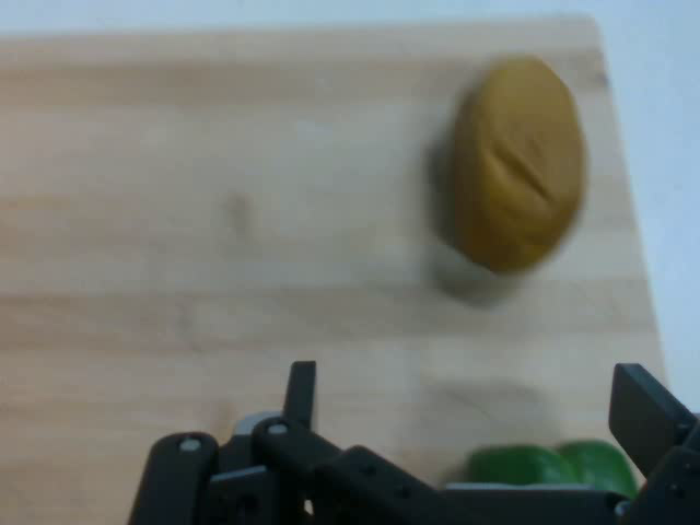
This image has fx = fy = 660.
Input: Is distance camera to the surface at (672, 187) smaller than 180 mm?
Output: no
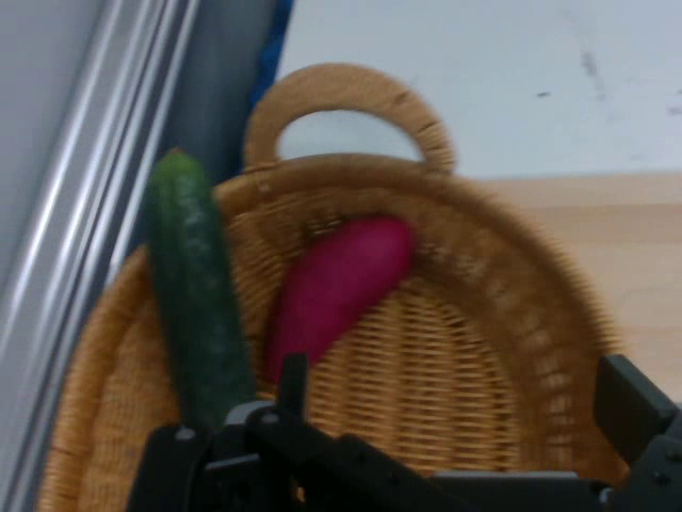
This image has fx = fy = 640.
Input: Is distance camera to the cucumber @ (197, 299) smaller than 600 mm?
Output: yes
